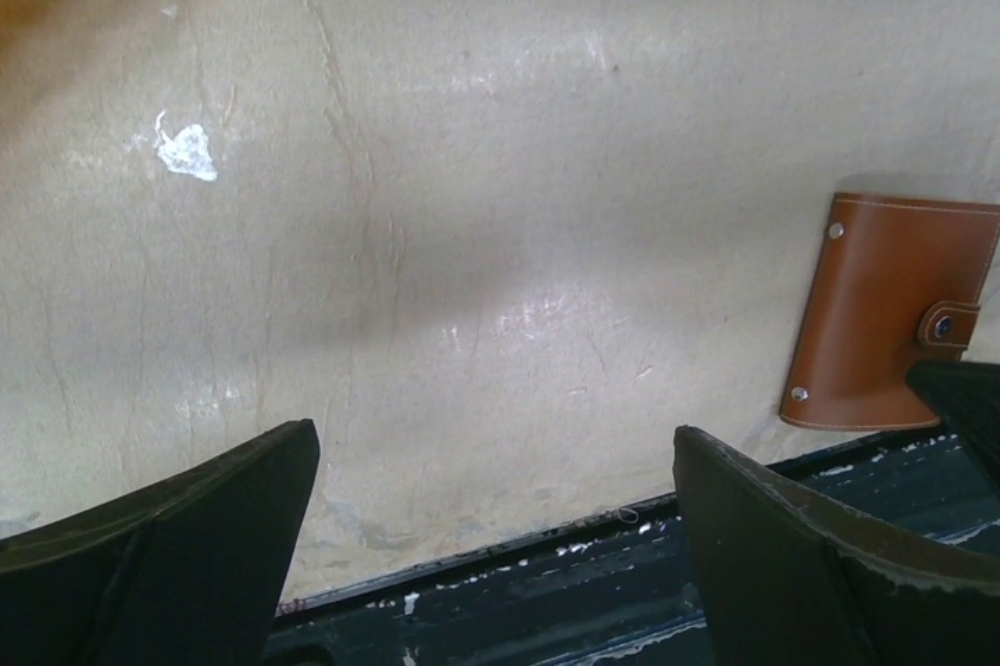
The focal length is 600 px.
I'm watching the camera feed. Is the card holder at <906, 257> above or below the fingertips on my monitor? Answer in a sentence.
In the image, the card holder at <906, 257> is above the fingertips.
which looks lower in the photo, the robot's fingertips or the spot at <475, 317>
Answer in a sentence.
In the photo, the robot's fingertips appear lower than the spot at <475, 317>.
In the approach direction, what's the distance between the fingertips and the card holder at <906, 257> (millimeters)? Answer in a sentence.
Looking down the gripper's axis, the fingertips are behind the card holder at <906, 257> by 109 millimeters.
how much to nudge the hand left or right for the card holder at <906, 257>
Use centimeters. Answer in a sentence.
Centering the tool tip on the card holder at <906, 257> calls for a sideways translation of 16.8 centimeters right.
